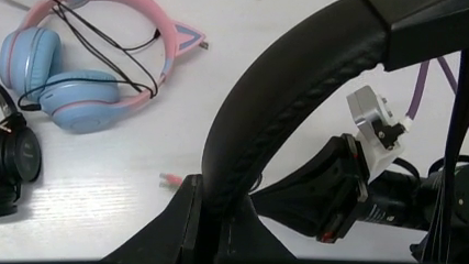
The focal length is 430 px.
Prompt: Suppose the image is cut in two down the middle and only the right piece is saved. Is the padded ear cup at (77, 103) in the saved piece? Answer in JSON.
Response: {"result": "no"}

Prompt: From the middle of the image, which direction, left or right, should a sideways sweep go so that it reaches the border having never met the padded ear cup? Answer in JSON.
Response: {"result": "right"}

